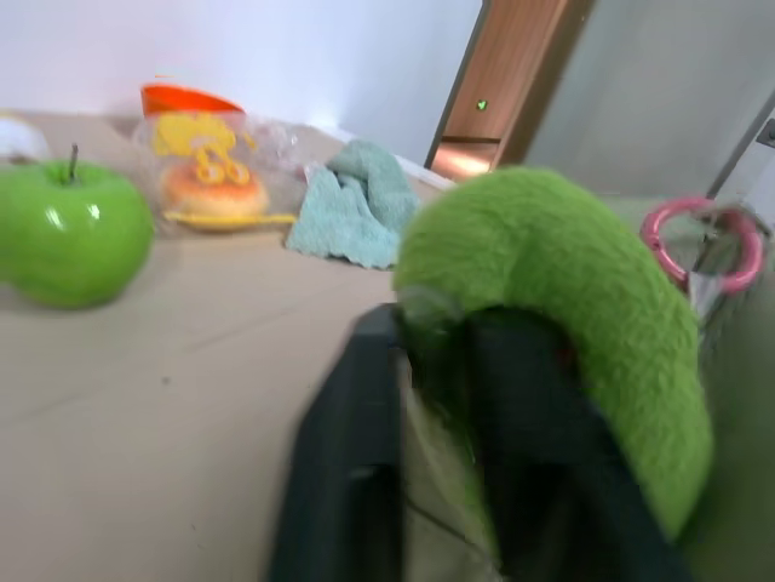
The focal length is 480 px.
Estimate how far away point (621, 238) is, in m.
0.079
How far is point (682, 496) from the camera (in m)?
0.075
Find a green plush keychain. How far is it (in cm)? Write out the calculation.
Location: (517, 237)
Endpoints: (427, 207), (710, 427)
Size in pixels = sqrt((710 - 427)**2 + (427 - 207)**2) = 358 px
Physical size ~ 6.1 cm
Depth = focal length * physical size / size in pixels = 480 * 6.1 / 358 = 8.2 cm
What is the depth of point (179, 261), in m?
0.333
